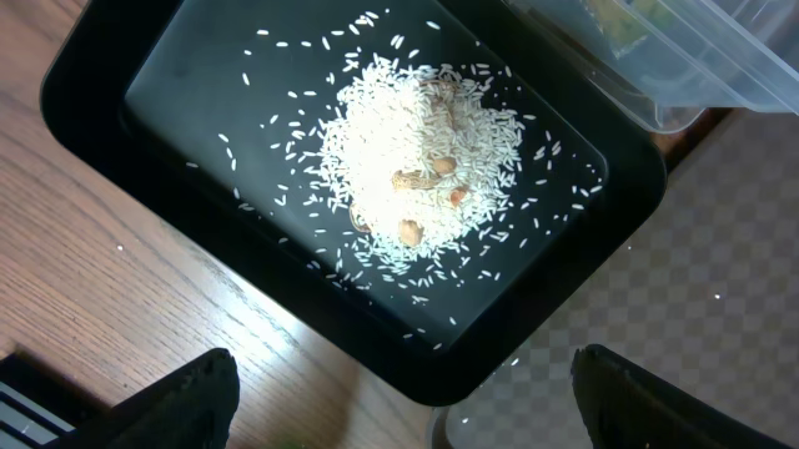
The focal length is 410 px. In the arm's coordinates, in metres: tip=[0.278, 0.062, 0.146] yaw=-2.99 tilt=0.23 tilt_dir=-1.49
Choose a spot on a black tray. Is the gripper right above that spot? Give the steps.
Black tray: at (137, 114)
Spot straight below the gripper: (396, 226)
Gap right in the image ≈ -0.150 m
Gap up in the image ≈ 0.063 m
Image right, in the arm's axes = (cos(yaw), sin(yaw)) = (cos(-2.99), sin(-2.99)) = (-0.989, -0.151)
Image up, in the arm's axes = (-sin(yaw), cos(yaw)) = (0.151, -0.989)
Move = gap right × image right + gap up × image up = -0.150 × (-0.989, -0.151) + 0.063 × (0.151, -0.989) = (0.158, -0.040) m
Goal = tip + move = (0.278, 0.062) + (0.158, -0.040) = (0.436, 0.022) m
Distance to move = √(0.158² + (-0.040)²) = 0.163 m
Lined up (within 0.02 m)? 0.163 ≥ 0.02, so no
